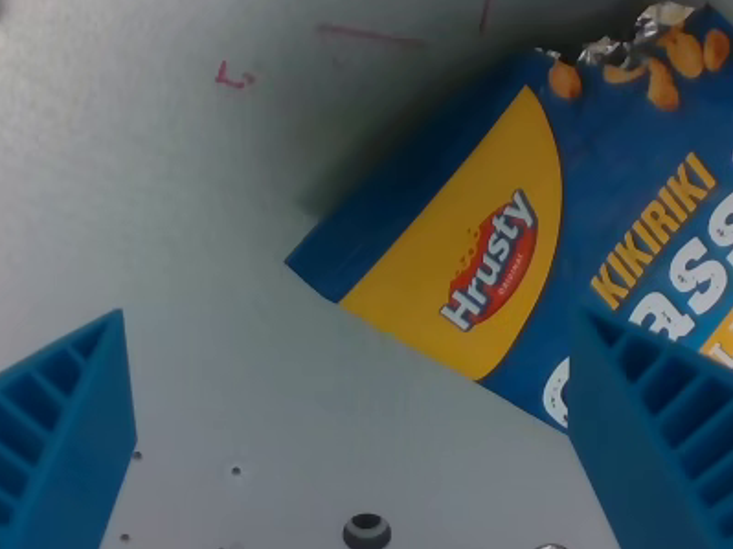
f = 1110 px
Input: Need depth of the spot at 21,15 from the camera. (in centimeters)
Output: 30.1 centimeters.
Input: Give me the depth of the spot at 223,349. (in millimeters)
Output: 345 millimeters.
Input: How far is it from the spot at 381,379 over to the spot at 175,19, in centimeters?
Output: 12.7 centimeters.
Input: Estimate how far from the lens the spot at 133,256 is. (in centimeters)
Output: 33.1 centimeters.
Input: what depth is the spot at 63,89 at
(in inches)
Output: 12.2 inches.
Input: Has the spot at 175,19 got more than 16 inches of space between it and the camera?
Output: No.
